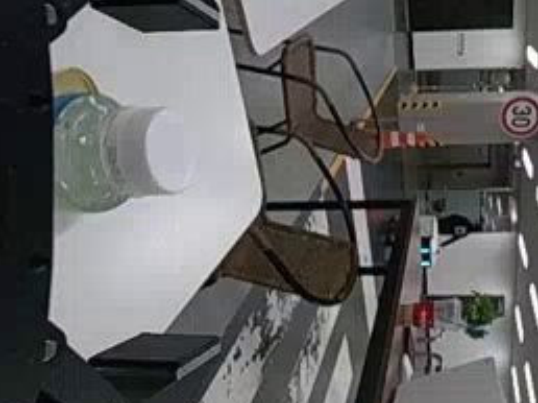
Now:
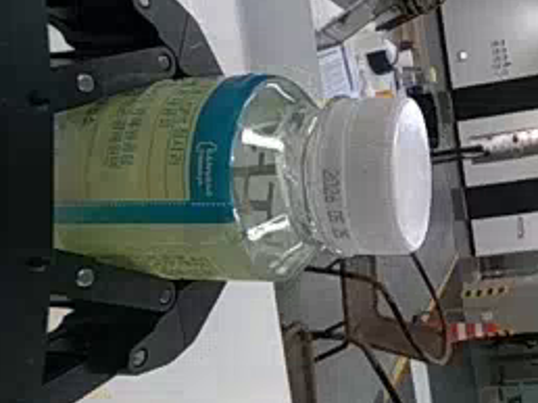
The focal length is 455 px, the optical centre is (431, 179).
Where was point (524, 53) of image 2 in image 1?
out of view
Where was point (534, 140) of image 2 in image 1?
out of view
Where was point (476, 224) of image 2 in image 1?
[417, 37]
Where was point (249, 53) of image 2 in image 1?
out of view
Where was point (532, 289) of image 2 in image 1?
[465, 105]
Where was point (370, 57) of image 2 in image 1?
out of view
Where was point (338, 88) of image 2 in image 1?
out of view
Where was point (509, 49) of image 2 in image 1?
out of view
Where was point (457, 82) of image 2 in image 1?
out of view
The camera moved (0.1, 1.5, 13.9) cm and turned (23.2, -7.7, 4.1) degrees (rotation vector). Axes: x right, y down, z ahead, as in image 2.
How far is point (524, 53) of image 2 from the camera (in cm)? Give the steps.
Match in image 1: out of view, so can't triangulate
Depth: about 751.2 cm
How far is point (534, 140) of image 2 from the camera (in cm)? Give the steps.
Match in image 1: out of view, so can't triangulate
Depth: about 775.2 cm
